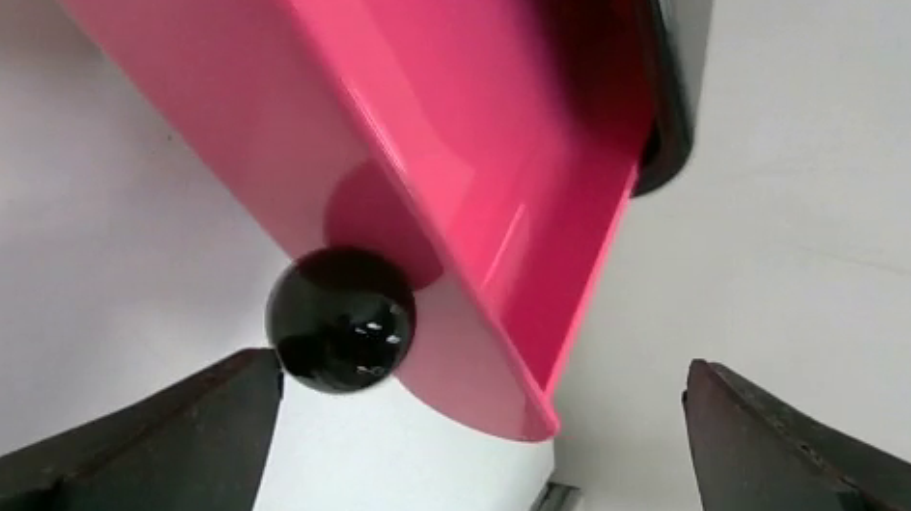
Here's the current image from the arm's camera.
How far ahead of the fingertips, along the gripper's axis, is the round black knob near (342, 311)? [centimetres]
0.8
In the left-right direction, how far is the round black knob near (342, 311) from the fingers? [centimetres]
left 2.6
